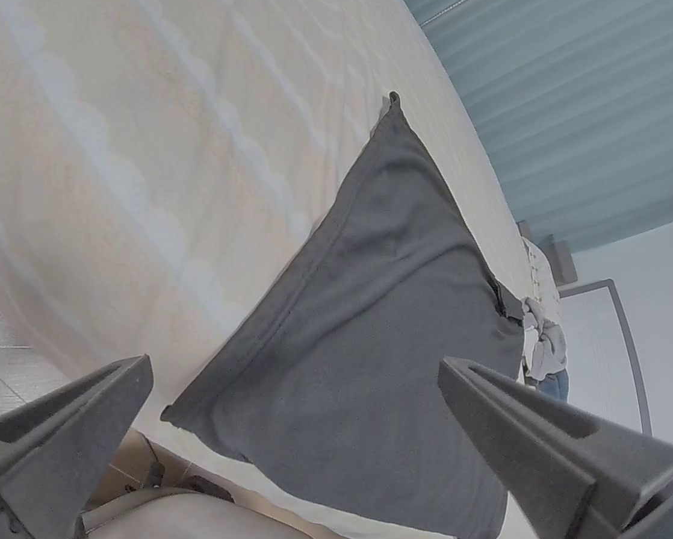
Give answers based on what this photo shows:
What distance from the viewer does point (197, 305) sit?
0.14 metres

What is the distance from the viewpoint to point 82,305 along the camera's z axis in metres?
0.11

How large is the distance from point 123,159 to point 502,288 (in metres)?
0.65

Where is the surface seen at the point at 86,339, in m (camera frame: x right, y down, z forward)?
(-0.117, 0.038, 0.122)

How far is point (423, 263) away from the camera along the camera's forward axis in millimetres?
322

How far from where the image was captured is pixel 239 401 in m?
0.15

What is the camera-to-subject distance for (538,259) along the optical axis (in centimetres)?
150.8

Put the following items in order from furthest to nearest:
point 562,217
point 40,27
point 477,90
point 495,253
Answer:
point 562,217 > point 477,90 > point 495,253 > point 40,27

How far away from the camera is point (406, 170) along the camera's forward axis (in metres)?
0.35

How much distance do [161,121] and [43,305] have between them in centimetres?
10.4

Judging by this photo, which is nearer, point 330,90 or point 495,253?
point 330,90

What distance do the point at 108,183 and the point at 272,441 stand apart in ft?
0.50

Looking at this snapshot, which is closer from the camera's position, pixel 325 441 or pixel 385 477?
pixel 325 441

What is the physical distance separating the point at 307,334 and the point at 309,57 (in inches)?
9.64

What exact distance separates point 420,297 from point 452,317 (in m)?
0.09

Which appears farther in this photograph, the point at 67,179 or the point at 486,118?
the point at 486,118

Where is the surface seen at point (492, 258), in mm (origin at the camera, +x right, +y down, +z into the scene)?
(363, -16, 702)

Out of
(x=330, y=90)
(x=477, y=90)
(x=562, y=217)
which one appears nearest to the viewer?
(x=330, y=90)

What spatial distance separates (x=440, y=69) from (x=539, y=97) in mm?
694

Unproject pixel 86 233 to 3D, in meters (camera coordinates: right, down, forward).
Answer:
(-0.099, -0.011, 0.101)

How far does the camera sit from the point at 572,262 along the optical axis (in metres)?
1.78

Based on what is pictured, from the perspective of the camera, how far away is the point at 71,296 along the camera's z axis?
110 millimetres

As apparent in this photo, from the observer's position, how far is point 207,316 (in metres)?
0.14
